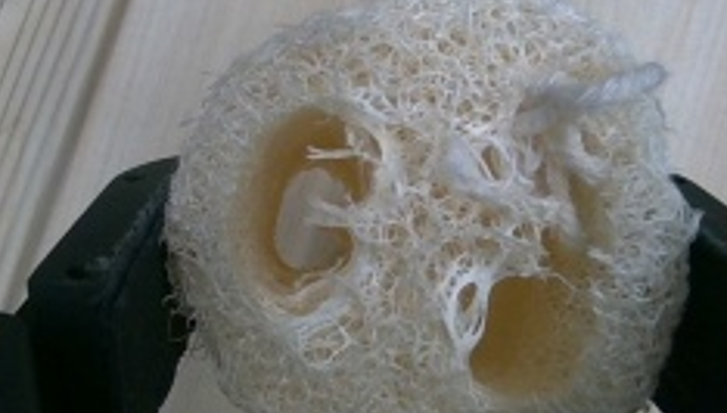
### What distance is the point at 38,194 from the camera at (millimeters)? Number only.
188

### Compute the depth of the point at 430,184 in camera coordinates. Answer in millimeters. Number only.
63

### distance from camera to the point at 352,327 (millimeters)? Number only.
66

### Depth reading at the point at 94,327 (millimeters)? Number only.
66

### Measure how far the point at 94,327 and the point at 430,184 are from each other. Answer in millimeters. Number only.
36

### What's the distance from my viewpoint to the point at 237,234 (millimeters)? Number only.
67

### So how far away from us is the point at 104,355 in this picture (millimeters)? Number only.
67

